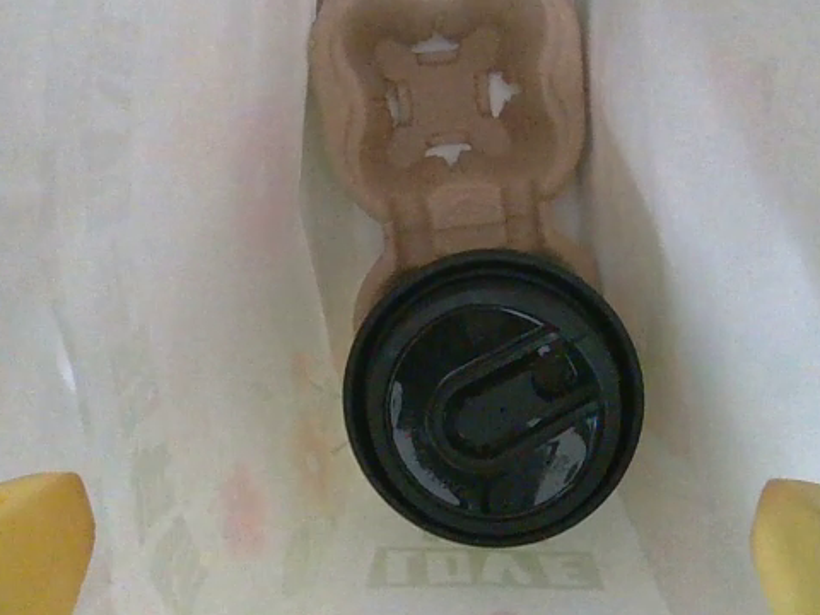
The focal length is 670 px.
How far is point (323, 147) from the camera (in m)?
0.291
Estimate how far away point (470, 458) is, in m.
0.189
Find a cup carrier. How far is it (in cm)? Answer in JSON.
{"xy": [445, 82], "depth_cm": 30.6}
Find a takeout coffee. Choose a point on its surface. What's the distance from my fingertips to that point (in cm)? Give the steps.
Where the fingertips would meet: at (424, 510), depth: about 9.4 cm
Takeout coffee: at (492, 412), depth: about 18.8 cm
Ahead = object depth - fingertip depth = 18.8 - 9.4 = 9.4 cm
Right of the fingertips: about 2.0 cm
Down from the fingertips: about 0.6 cm
Distance = sqrt(ahead^2 + right^2 + down^2) = sqrt(9.4^2 + 2.0^2 + 0.6^2) = 9.6 cm
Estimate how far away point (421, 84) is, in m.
0.307
